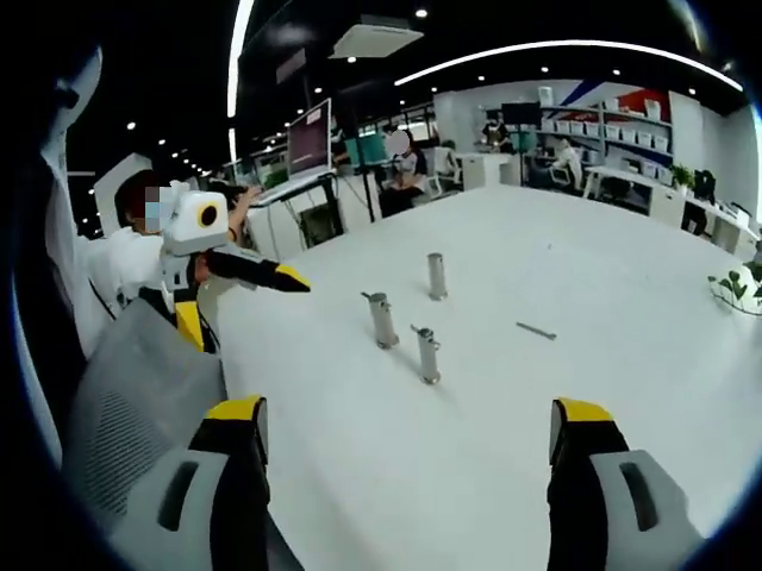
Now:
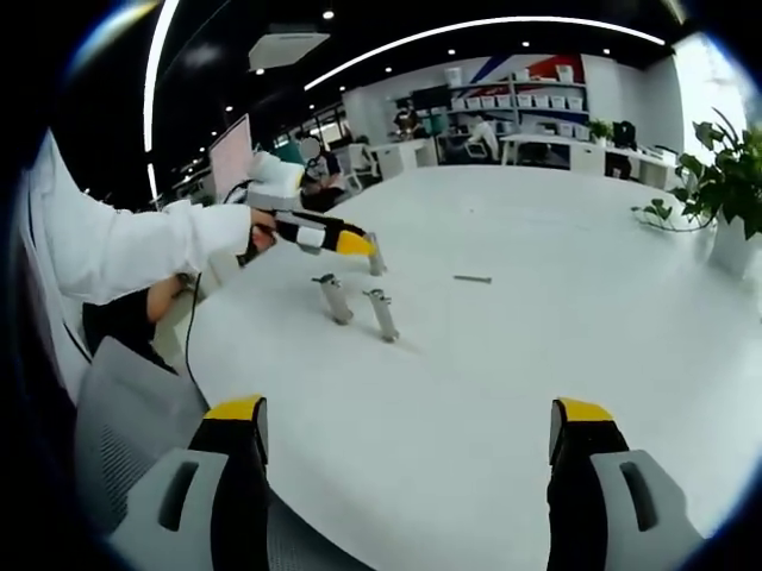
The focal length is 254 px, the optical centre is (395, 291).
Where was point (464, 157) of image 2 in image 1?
[548, 181]
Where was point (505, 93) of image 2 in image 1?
[594, 121]
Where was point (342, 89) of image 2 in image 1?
[433, 90]
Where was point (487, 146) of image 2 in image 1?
[571, 174]
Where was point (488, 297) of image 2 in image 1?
[545, 355]
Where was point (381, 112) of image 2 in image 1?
[471, 119]
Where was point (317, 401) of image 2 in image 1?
[334, 425]
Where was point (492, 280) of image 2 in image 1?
[556, 337]
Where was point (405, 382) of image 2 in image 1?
[429, 434]
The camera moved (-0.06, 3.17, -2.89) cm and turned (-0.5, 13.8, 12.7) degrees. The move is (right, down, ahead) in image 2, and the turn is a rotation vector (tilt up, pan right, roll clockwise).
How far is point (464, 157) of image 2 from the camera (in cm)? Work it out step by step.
Same point in image 1: (548, 181)
Lens distortion: too large to triangulate
Depth ≈ 375.8 cm
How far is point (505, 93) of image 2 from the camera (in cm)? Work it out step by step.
Same point in image 1: (594, 121)
Lens distortion: too large to triangulate
Depth ≈ 348.0 cm
